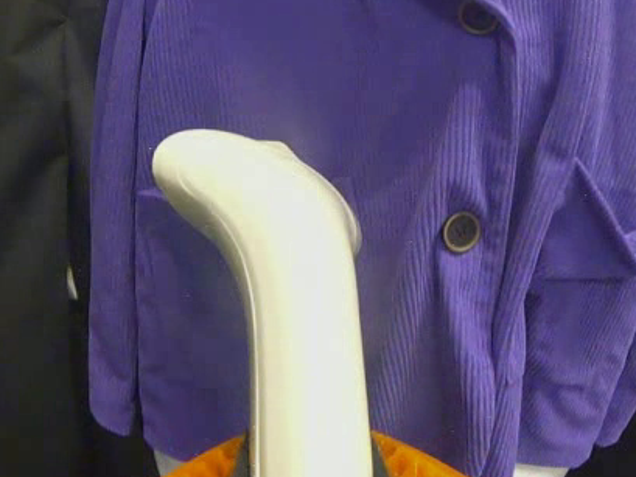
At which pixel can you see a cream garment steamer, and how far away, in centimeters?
(300, 387), 11.8 centimeters

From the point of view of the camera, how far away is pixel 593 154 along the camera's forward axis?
240 millimetres

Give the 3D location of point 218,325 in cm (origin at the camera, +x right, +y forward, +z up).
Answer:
(-5.9, 29.7, -6.0)

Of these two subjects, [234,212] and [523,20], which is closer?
[234,212]

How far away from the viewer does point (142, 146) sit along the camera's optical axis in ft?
0.883

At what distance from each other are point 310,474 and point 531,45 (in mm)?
233

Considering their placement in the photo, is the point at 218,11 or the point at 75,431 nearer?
the point at 218,11

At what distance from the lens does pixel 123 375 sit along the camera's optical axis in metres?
0.325

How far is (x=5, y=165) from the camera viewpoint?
0.640 metres

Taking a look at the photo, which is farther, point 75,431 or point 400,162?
point 75,431

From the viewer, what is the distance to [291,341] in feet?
0.414

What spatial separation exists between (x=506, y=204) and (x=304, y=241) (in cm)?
13.6

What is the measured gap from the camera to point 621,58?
9.16 inches

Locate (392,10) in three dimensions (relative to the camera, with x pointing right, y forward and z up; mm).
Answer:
(38, 228, 130)

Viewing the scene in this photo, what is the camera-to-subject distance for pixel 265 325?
13.1cm

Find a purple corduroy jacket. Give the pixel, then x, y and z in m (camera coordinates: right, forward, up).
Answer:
(386,109), at (0.035, 0.248, 0.075)

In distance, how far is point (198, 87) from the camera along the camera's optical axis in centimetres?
25.3

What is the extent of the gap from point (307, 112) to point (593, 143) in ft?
0.503
